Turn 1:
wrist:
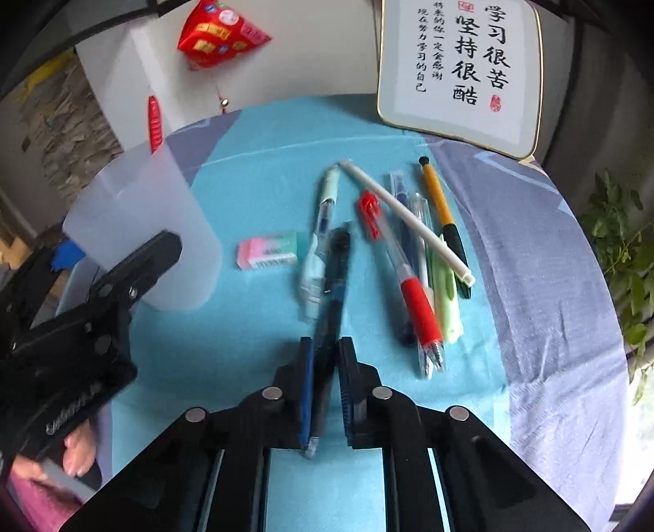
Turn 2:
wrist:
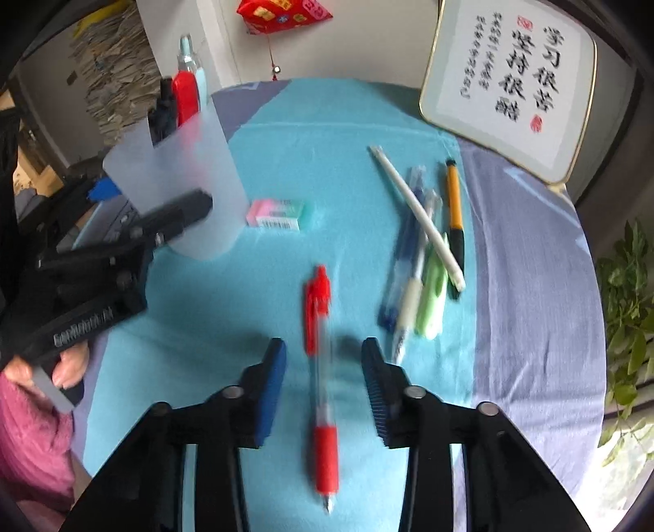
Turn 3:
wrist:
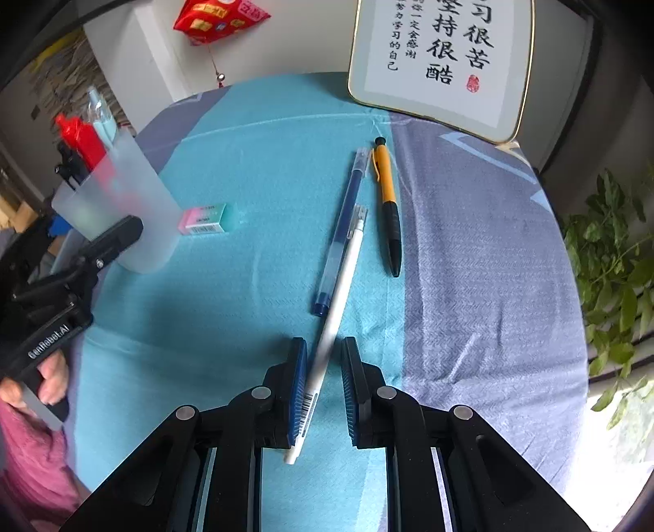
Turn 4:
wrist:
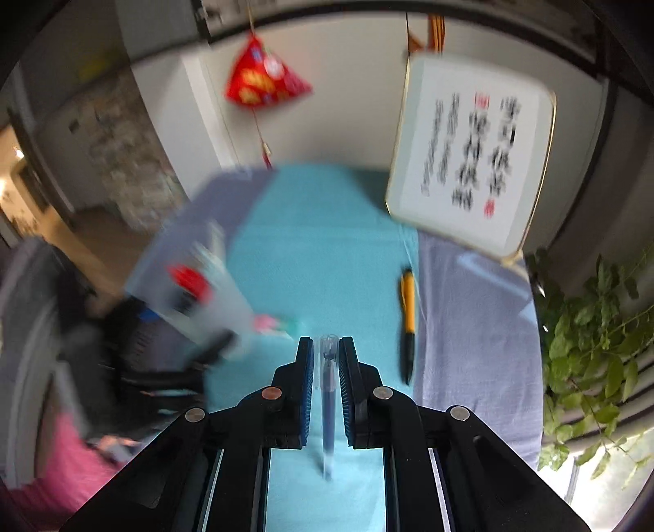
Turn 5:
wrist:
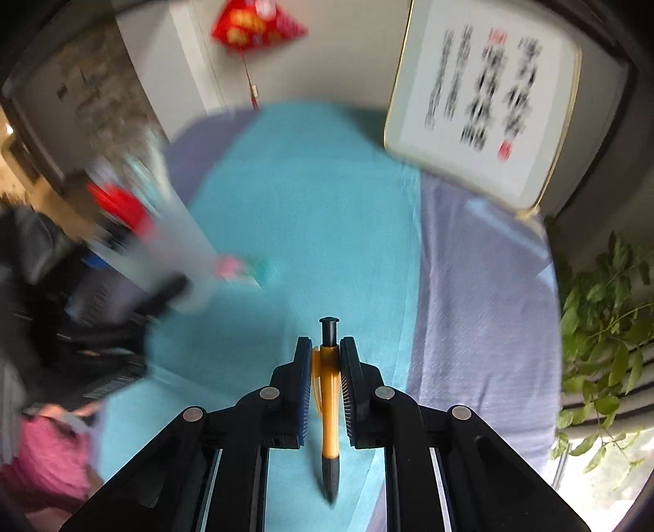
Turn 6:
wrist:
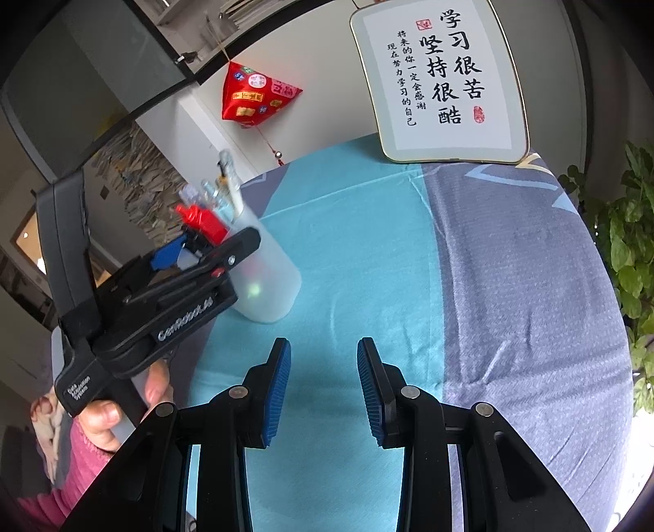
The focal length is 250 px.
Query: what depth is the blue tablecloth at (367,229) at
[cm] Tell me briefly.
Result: Estimated at 25.2 cm.
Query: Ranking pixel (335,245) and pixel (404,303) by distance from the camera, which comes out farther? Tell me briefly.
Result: Pixel (335,245) is deeper.
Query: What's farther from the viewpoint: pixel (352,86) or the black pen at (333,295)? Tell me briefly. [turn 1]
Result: Pixel (352,86).
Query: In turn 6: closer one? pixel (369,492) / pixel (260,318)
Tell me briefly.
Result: Going with pixel (369,492).
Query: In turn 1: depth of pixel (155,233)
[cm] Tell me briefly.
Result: 10.1 cm, roughly.
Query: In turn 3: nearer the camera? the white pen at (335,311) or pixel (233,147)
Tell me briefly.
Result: The closer one is the white pen at (335,311).
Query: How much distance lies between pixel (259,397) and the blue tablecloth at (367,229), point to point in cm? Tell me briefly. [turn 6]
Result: Best guess: 20.9 cm.
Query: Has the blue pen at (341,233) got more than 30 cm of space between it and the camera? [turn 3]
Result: no
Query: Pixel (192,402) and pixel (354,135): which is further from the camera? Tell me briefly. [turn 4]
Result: Pixel (354,135) is deeper.
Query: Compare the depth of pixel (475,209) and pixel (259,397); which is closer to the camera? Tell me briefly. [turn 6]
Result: Pixel (259,397).
